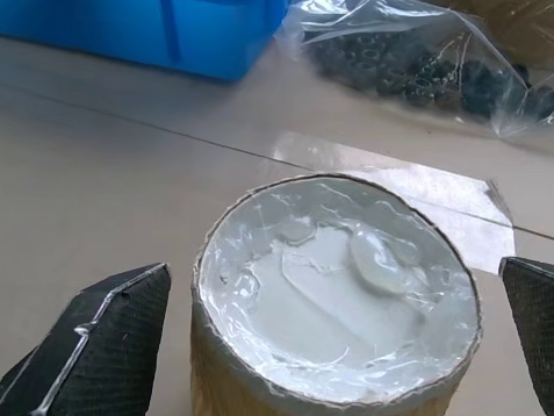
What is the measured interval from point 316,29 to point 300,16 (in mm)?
16

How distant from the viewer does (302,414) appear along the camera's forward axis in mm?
69

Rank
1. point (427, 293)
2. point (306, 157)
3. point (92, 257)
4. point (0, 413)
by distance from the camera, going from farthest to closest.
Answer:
point (306, 157), point (92, 257), point (427, 293), point (0, 413)

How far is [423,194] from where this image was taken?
0.23 m

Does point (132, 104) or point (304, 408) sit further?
point (132, 104)

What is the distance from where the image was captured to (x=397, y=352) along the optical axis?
0.08 meters

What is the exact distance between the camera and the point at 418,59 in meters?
0.27

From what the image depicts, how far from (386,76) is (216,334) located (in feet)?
0.79

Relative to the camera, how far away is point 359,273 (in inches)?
3.47

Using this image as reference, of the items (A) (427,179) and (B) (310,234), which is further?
(A) (427,179)

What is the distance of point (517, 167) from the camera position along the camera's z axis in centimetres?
24.7

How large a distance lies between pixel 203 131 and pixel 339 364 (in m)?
0.20

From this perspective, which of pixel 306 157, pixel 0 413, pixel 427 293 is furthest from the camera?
pixel 306 157

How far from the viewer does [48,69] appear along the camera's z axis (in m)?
0.29

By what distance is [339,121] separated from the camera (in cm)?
27.0

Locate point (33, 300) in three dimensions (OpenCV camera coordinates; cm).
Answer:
(-9.3, 3.5, 17.5)

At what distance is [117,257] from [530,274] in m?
0.16

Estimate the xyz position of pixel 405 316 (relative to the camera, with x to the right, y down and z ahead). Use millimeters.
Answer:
(24, 20, 84)

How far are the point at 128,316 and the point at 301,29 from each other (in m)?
0.26

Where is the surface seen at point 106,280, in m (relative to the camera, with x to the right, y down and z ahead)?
(-0.030, 0.013, 0.082)

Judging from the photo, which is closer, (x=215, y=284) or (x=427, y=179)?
(x=215, y=284)

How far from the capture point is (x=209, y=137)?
0.833ft

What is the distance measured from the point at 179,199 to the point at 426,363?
163 mm
